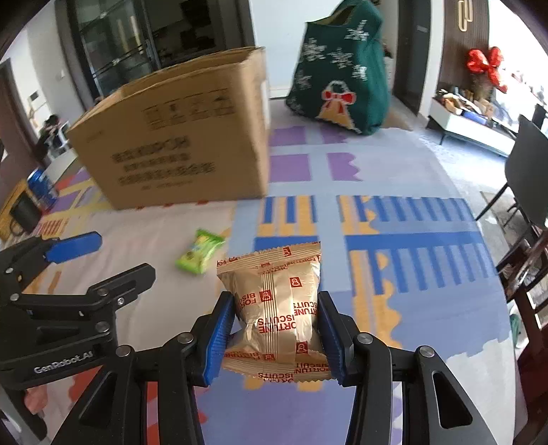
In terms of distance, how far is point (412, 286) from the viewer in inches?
6.39

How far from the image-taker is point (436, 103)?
150.5cm

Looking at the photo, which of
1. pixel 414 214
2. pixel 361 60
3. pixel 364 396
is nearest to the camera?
pixel 364 396

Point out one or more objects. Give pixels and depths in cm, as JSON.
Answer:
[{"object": "biscuits", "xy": [277, 306], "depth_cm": 9.5}]

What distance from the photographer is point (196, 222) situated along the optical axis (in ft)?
0.773

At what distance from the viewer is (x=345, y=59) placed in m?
0.242

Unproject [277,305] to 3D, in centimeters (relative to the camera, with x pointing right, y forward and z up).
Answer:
(0.1, 9.5, -3.8)

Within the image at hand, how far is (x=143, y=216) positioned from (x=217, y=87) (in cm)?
19.5

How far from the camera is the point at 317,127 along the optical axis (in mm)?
346

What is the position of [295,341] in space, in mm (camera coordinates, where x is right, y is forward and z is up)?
(9, 84, -51)

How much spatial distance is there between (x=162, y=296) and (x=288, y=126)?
1.069 feet

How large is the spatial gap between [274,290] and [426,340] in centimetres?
14.5

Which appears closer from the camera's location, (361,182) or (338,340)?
(338,340)

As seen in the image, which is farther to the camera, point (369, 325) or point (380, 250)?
point (380, 250)

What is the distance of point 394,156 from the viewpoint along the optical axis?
0.926 ft

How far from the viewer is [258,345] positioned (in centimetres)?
8.5

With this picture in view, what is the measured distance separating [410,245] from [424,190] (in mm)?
99

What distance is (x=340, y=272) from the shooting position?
181 millimetres
